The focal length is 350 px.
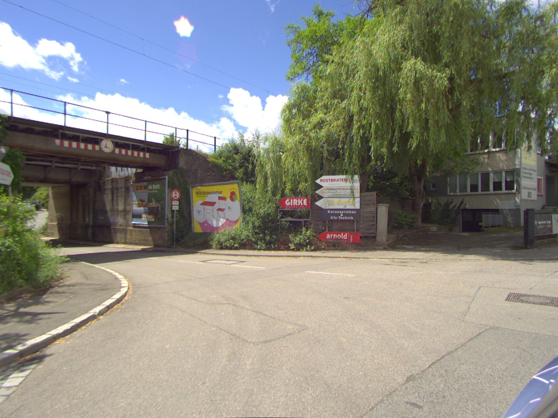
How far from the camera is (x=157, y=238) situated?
2001 centimetres

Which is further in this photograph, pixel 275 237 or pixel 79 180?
pixel 79 180

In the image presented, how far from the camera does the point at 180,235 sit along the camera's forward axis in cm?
1940

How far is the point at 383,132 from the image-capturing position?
14153 mm

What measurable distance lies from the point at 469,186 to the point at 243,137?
1938 centimetres

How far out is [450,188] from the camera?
1198 inches

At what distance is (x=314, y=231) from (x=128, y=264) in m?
7.74

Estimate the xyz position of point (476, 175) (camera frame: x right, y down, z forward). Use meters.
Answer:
(16.05, -2.64, 28.84)

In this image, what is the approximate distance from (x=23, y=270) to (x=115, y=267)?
4.74 m

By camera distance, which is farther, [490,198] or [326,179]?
[490,198]

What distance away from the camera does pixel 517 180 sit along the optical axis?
2627 cm

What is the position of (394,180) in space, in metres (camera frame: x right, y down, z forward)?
(7.29, -1.74, 22.14)

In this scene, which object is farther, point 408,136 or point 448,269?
point 408,136

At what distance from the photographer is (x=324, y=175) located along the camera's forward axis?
1504 centimetres

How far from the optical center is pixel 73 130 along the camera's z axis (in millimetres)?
16045

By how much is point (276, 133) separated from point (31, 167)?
18242mm

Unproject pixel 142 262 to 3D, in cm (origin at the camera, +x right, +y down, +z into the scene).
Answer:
(-499, 189, 1248)

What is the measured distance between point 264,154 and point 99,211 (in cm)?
1487

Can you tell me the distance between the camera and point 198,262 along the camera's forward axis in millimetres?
12070

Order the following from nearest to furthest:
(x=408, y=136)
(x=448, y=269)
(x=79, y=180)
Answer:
(x=448, y=269) → (x=408, y=136) → (x=79, y=180)

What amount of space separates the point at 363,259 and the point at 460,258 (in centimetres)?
315

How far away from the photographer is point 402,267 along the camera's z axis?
980cm

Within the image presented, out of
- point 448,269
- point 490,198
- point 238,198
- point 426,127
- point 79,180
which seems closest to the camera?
point 448,269
